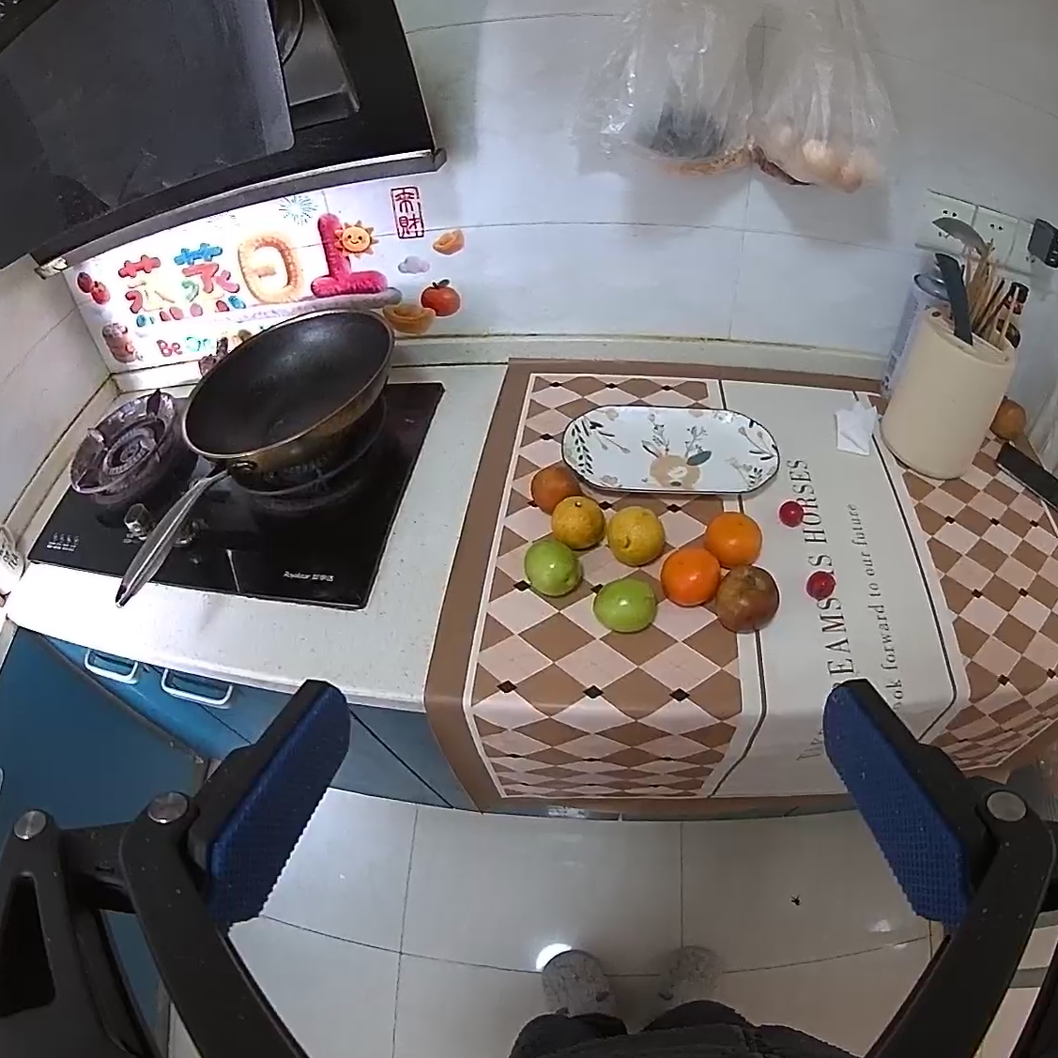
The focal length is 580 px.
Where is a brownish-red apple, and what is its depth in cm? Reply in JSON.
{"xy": [748, 597], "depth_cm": 54.3}
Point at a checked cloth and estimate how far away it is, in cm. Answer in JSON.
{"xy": [608, 704], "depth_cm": 52.4}
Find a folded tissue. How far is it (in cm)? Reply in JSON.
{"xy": [852, 432], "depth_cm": 75.6}
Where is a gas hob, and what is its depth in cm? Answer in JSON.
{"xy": [242, 516], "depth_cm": 68.0}
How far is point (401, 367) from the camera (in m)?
0.894
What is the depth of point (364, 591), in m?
0.606
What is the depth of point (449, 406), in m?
0.821
